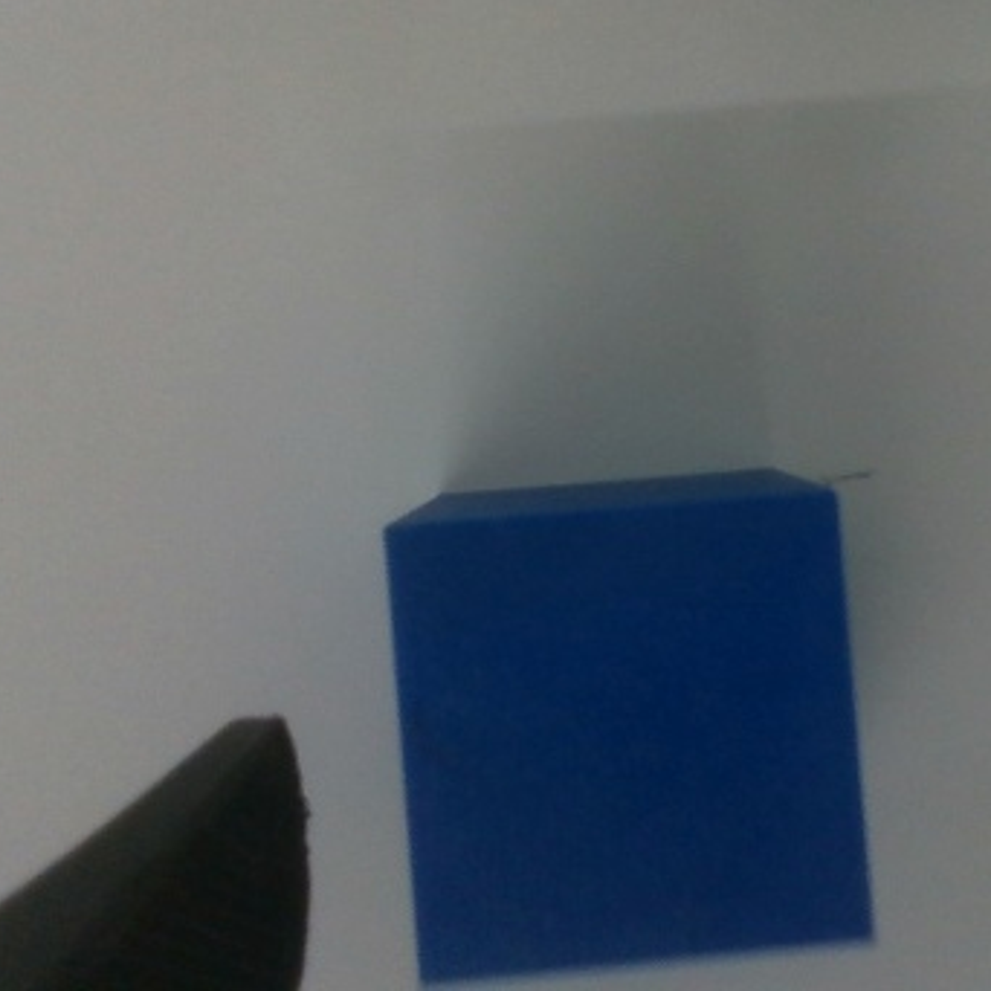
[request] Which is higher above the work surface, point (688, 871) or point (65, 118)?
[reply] point (688, 871)
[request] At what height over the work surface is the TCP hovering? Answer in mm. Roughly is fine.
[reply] approx. 67 millimeters
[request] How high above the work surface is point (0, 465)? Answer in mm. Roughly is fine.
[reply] approx. 0 millimeters
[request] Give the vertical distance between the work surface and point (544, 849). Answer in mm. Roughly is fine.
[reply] approx. 51 millimeters
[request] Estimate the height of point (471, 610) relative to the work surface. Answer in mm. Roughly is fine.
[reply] approx. 49 millimeters
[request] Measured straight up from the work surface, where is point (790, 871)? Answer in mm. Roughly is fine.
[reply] approx. 51 millimeters
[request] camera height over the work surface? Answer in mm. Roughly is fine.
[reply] approx. 185 millimeters
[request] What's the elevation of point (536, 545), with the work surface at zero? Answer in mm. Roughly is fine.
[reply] approx. 48 millimeters
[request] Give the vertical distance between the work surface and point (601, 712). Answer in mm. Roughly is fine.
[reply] approx. 51 millimeters
